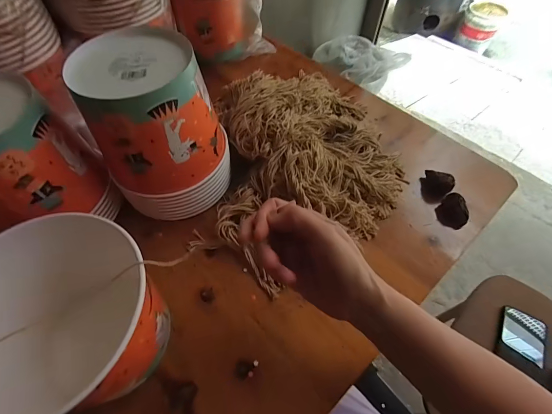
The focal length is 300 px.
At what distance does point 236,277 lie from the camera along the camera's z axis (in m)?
0.373

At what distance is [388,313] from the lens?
24.4 centimetres

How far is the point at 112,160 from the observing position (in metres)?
0.337

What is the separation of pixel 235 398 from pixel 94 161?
12.52 inches

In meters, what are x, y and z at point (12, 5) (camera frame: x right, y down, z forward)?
(-0.307, -0.235, 0.335)

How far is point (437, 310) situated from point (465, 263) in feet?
0.674

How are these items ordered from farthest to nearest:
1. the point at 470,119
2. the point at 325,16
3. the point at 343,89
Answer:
1. the point at 470,119
2. the point at 325,16
3. the point at 343,89

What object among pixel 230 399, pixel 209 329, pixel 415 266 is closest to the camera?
pixel 230 399

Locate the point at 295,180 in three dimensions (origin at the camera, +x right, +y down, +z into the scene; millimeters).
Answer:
(24, -33, 367)

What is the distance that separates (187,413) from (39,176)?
0.939 ft

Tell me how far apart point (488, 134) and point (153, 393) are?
189.9 cm

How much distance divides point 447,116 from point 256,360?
5.902 ft

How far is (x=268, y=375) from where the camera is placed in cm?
31.6

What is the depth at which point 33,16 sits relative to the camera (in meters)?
0.365

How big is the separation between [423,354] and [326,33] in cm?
127.7

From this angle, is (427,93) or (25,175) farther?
(427,93)

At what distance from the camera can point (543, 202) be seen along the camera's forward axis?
1.216 meters

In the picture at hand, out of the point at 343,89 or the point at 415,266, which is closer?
the point at 415,266

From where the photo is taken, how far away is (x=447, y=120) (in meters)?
1.648

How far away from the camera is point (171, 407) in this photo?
0.302 meters

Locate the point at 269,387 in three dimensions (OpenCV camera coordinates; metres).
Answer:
(-0.007, 0.187, 0.311)

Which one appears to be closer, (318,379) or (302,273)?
(302,273)

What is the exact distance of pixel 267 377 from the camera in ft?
1.036
